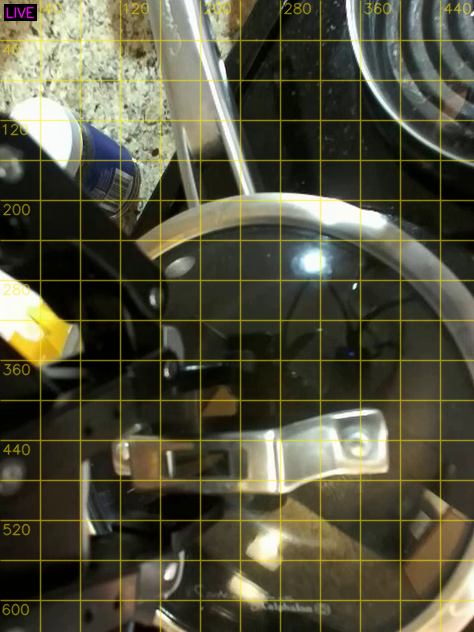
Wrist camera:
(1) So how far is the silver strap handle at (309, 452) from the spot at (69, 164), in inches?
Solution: About 11.1 in
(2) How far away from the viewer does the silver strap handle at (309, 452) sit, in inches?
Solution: About 5.7 in
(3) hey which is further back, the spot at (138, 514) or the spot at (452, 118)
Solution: The spot at (452, 118)
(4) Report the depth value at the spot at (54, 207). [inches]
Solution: About 3.5 in
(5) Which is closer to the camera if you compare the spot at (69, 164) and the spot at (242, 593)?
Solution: The spot at (242, 593)
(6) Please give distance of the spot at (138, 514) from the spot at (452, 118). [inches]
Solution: About 9.7 in
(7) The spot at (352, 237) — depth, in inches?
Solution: About 6.6 in
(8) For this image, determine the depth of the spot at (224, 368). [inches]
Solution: About 6.4 in
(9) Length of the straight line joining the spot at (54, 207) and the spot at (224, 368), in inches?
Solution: About 3.4 in
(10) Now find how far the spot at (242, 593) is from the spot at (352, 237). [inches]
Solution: About 5.8 in
